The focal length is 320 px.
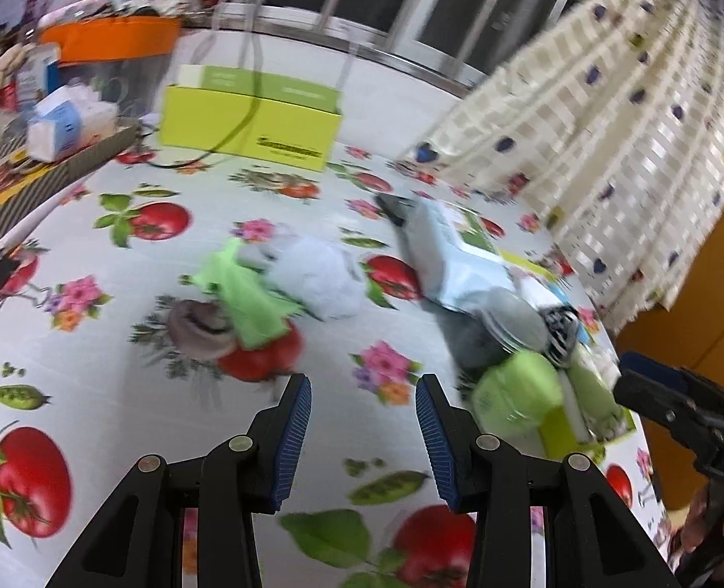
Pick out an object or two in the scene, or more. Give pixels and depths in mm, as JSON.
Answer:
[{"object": "pale grey-white cloth", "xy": [319, 278], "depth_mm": 224}, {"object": "green cloth", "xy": [249, 295], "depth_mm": 196}]

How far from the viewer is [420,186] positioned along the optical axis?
593mm

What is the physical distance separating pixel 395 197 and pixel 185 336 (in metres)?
0.359

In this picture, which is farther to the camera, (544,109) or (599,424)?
(544,109)

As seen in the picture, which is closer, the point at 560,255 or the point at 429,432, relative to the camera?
the point at 429,432

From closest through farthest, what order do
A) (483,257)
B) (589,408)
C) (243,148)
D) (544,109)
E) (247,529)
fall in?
(247,529) → (589,408) → (483,257) → (243,148) → (544,109)

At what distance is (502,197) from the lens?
2.182 feet

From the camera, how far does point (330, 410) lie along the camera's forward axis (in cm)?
18.9

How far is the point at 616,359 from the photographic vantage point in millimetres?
358

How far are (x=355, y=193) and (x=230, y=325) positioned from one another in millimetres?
301

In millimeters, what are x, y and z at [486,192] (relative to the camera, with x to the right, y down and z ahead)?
(292, -240, 676)

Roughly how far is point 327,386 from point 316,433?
0.035 m

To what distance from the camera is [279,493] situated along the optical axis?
66 mm

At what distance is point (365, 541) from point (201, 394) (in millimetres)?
126

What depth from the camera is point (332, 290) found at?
22.8 cm

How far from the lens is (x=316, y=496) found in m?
0.145

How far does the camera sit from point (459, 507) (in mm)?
62

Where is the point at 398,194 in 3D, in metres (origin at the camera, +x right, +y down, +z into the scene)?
(0.060, -0.166, 0.508)
